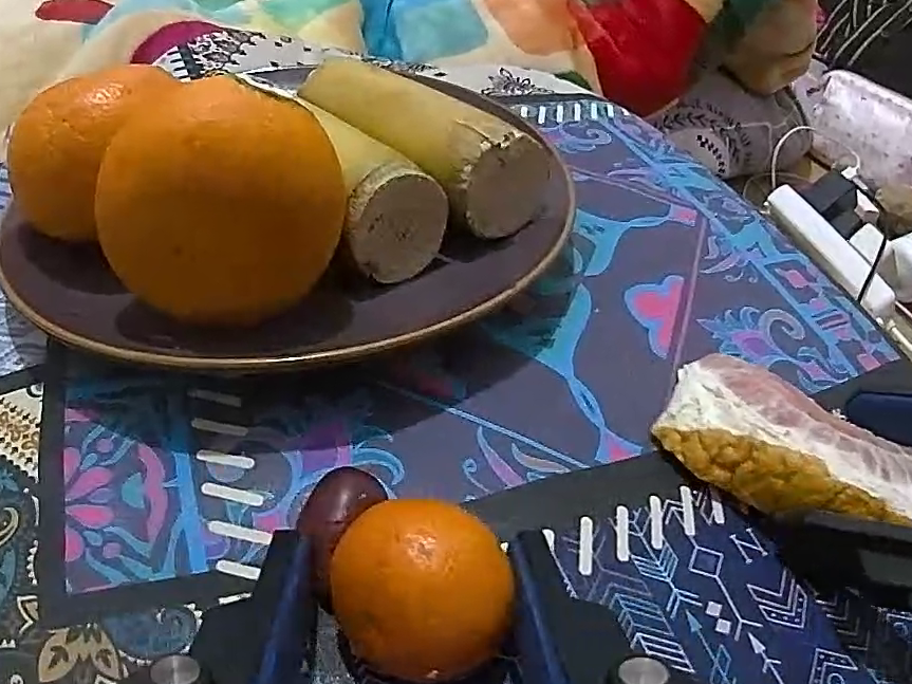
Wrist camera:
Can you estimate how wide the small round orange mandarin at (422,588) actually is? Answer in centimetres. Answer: Approximately 3.1 cm
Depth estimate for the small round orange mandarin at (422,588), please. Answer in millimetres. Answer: Approximately 99 mm
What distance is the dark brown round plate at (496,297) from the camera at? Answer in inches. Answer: Approximately 6.3 in
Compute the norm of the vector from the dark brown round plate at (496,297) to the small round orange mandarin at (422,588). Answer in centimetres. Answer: Approximately 8.3 cm
